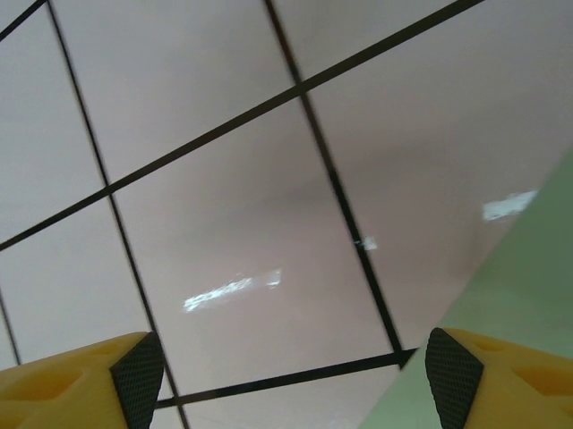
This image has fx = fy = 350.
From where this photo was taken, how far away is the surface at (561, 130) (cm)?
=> The depth is 10.0 centimetres.
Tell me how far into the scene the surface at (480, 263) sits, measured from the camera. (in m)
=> Looks like 0.110 metres.
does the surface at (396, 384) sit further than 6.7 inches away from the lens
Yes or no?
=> No
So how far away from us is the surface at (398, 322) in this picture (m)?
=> It's about 0.120 metres away.
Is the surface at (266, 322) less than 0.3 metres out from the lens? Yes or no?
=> Yes
